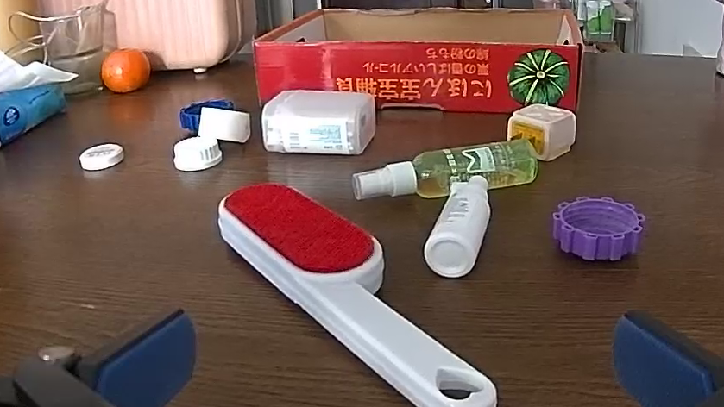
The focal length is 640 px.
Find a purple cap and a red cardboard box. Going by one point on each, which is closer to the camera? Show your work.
Purple cap: pixel (594, 228), depth ≈ 35.3 cm
Red cardboard box: pixel (474, 60), depth ≈ 58.7 cm
Comparison: 35.3 < 58.7
Closer: purple cap
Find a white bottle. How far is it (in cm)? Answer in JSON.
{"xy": [455, 243], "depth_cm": 33.9}
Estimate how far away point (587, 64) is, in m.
0.777
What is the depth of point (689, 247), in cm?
36.2
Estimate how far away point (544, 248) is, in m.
0.370
